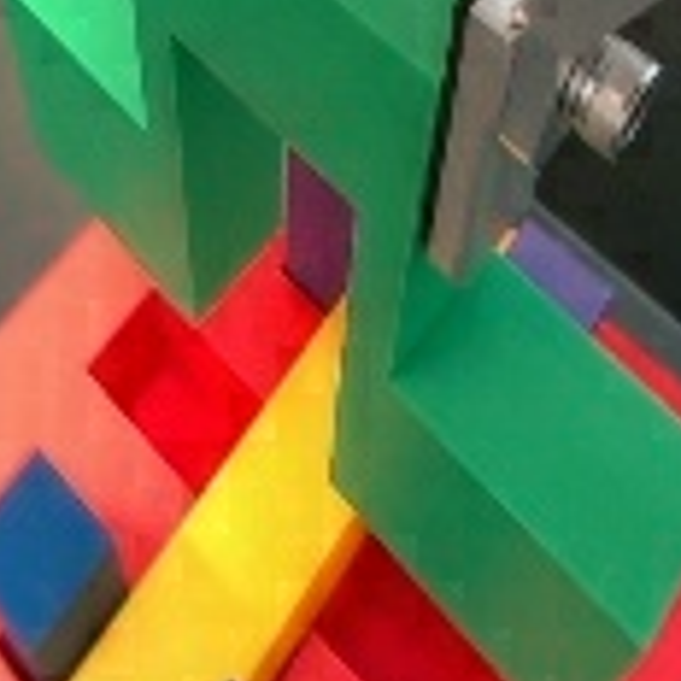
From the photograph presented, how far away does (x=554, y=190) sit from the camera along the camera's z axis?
1.346ft

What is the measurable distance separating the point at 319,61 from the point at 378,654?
0.22 metres

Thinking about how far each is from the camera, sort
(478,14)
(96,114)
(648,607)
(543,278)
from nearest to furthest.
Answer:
(478,14)
(648,607)
(96,114)
(543,278)

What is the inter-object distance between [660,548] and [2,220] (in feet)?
1.05

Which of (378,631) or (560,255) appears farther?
(378,631)

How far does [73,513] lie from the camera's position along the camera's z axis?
0.24m

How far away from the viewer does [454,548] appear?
17.7 cm

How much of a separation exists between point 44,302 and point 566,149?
22.1 centimetres

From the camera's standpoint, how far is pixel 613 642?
154 millimetres

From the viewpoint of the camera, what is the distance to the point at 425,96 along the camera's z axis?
117 millimetres

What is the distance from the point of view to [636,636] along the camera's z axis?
0.489 feet

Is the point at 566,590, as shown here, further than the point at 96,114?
No

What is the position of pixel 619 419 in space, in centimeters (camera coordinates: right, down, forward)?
(4.8, 1.0, 16.5)

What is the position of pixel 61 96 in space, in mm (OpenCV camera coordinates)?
(-65, -43, 206)

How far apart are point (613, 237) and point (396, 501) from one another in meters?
0.25

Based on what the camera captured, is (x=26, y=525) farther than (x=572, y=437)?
Yes

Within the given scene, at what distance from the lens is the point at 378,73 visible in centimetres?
12.1

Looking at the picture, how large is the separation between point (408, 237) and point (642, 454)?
0.06 meters

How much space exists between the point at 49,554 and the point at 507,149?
6.32 inches

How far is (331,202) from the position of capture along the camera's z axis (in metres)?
0.29

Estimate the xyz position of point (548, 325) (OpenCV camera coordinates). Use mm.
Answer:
(38, -2, 172)

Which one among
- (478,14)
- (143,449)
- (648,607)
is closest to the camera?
(478,14)

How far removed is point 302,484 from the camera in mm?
274
